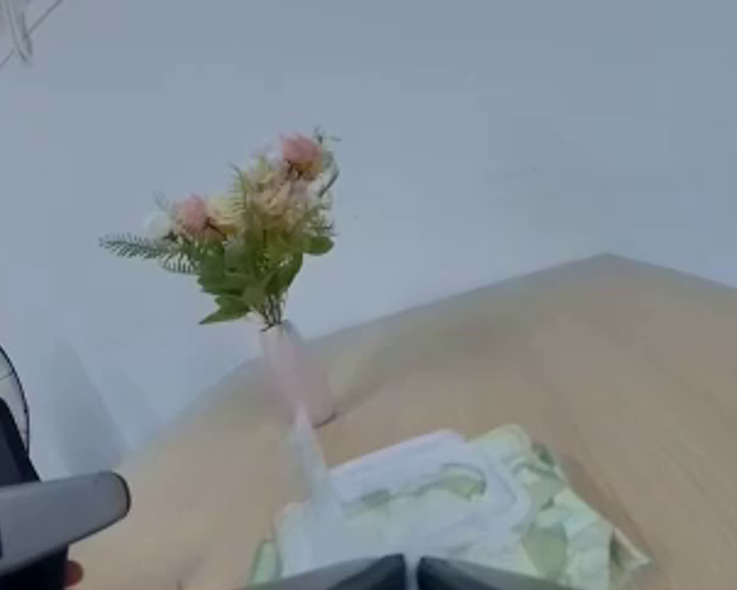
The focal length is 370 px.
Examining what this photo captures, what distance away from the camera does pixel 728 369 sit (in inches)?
8.51

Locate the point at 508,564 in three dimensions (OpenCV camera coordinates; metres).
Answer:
(0.047, 0.093, 0.099)

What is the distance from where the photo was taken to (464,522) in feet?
0.376

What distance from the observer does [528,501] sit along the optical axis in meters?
0.117

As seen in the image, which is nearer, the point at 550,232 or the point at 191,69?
the point at 550,232

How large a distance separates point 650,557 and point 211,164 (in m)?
1.087

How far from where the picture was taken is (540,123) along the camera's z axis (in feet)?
2.511

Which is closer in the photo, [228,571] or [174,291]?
[228,571]

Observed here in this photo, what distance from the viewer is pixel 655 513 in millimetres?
134

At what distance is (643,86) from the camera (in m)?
0.692

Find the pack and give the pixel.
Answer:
(464, 505)

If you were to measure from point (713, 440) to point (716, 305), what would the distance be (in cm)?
27.0

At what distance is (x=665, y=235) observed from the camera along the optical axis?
736 mm

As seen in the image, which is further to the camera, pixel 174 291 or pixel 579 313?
pixel 174 291

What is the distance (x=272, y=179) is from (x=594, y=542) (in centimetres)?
36.0

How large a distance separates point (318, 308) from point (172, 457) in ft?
1.733

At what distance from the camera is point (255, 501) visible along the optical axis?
30.0 cm

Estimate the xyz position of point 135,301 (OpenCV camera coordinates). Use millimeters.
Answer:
(-712, -7, 1075)
